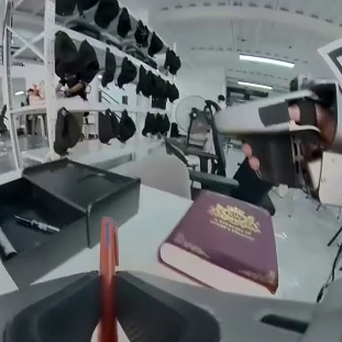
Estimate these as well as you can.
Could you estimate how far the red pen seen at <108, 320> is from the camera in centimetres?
7.8 cm.
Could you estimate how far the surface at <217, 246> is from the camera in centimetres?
22.0 cm.
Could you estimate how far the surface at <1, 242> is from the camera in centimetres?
14.2 cm.
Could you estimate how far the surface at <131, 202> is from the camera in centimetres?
29.5 cm.
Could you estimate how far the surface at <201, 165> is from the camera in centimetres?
128.4 cm.
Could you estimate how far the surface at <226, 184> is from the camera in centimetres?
71.0 cm.
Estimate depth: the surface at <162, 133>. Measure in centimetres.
215.0 cm.
